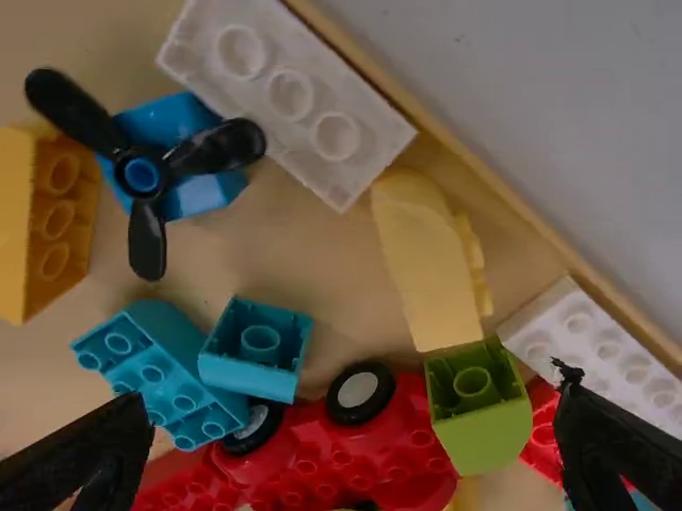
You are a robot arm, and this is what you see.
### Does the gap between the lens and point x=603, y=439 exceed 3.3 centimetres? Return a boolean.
true

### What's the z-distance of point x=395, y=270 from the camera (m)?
Depth: 0.113 metres.

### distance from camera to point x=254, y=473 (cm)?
The camera is 15.9 centimetres from point x=254, y=473.

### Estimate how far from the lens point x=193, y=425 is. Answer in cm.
Roughly 16.4 centimetres.

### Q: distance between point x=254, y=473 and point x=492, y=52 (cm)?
I get 16.6 centimetres.

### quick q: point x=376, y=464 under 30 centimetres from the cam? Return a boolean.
true

